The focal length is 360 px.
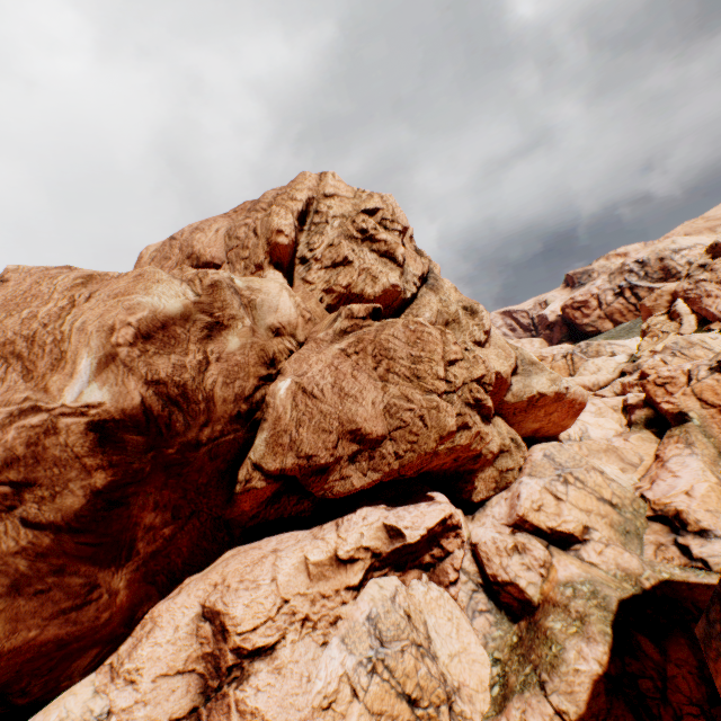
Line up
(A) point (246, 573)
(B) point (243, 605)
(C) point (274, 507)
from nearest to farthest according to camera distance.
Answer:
(B) point (243, 605) < (A) point (246, 573) < (C) point (274, 507)

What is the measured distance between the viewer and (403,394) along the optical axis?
1814 cm

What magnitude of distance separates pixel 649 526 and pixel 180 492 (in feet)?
82.2

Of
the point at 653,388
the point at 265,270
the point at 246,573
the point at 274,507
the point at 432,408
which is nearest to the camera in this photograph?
the point at 246,573

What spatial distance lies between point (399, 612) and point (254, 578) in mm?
6729

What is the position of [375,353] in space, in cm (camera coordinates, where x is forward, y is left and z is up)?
(1934, -82, 39)

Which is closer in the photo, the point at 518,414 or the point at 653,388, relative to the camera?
the point at 518,414

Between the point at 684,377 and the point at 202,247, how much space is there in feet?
120

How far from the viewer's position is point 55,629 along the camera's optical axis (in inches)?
458

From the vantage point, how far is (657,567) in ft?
57.8

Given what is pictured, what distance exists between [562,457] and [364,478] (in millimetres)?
13899

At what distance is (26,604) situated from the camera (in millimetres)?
11023

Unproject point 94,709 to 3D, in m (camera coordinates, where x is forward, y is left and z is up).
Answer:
(12.02, 8.89, -11.63)

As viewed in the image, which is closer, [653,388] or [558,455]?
[558,455]

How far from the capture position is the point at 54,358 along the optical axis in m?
11.3

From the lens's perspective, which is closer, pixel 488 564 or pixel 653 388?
pixel 488 564

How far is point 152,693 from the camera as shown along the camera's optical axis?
496 inches

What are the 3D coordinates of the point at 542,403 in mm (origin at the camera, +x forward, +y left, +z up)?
(24328, -12278, -2927)

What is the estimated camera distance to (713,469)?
22.8 metres

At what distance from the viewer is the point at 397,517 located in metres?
18.2

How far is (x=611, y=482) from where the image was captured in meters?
22.0

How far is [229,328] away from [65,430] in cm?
742

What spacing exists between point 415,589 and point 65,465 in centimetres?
1651
